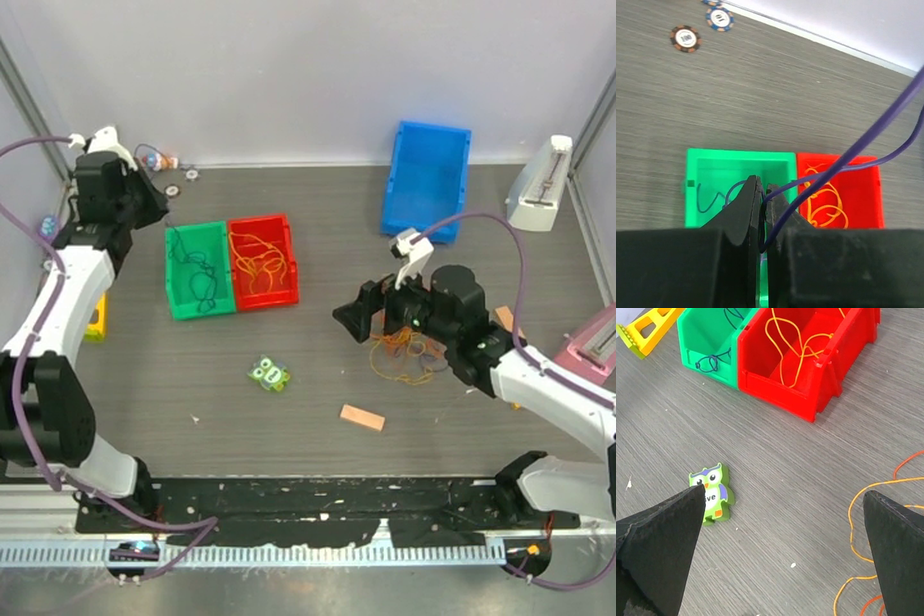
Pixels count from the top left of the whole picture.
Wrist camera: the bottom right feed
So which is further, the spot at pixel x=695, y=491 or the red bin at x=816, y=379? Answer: red bin at x=816, y=379
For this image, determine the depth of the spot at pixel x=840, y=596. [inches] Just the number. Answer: 10.3
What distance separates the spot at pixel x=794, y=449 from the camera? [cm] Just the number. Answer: 34.1
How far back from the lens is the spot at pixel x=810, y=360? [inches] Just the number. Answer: 14.9
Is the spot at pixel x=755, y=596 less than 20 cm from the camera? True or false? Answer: False
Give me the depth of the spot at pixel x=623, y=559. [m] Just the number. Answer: 0.080
